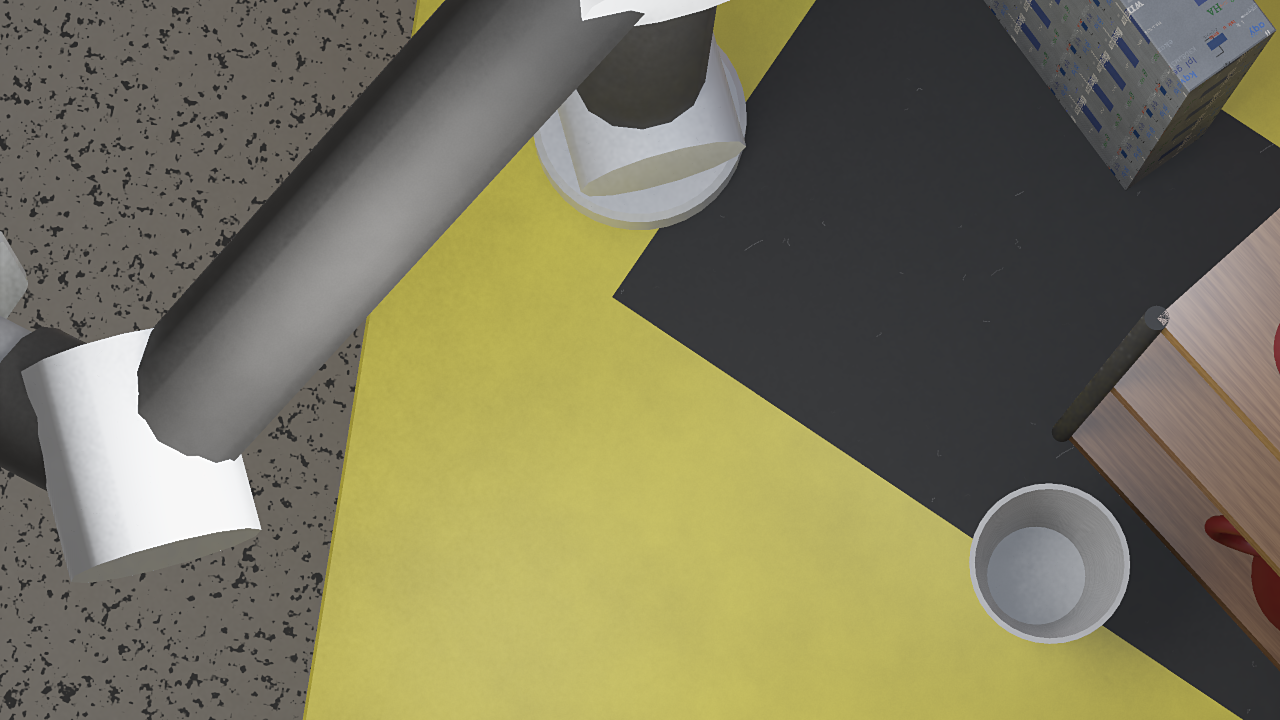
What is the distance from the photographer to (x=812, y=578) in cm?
227.8

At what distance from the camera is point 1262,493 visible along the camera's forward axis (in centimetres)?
205.6

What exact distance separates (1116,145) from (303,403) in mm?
991

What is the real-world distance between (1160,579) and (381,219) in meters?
0.64

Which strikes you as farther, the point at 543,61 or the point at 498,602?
the point at 498,602

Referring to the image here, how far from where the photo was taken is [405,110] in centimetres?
180.5

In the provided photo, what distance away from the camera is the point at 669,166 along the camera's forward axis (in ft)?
7.15

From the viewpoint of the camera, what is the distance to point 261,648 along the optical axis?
3.06 metres

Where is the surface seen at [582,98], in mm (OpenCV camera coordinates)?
(-31, -139, 2151)

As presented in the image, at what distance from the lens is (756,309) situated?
7.541 ft

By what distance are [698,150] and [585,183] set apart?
64mm

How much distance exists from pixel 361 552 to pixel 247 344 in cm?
44.6

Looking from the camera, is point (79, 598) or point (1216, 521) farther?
point (79, 598)

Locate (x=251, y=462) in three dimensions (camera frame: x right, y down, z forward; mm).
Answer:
(-296, 78, 3076)

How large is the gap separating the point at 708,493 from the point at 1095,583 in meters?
0.22

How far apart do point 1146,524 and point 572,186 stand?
376mm

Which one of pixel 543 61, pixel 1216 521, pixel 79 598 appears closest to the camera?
pixel 543 61

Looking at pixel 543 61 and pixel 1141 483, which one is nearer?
pixel 543 61

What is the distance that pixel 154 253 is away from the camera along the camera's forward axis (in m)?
3.10

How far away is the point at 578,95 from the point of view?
7.081ft

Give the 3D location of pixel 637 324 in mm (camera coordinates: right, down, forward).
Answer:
(-1, -20, 2298)

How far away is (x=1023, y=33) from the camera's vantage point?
7.496 ft

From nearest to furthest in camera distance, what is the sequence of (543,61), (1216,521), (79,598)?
(543,61) → (1216,521) → (79,598)
